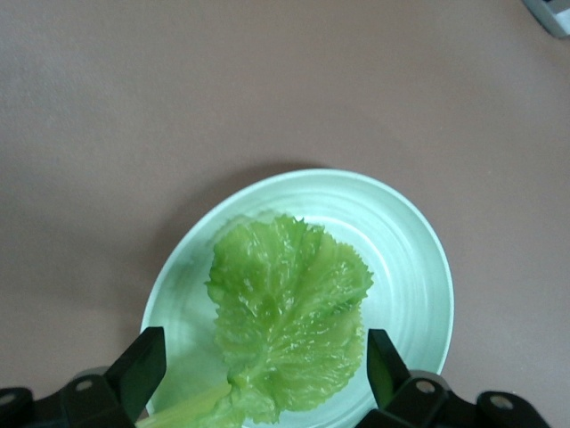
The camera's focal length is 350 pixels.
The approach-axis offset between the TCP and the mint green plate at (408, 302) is 0.07 m.
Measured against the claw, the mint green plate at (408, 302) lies right.
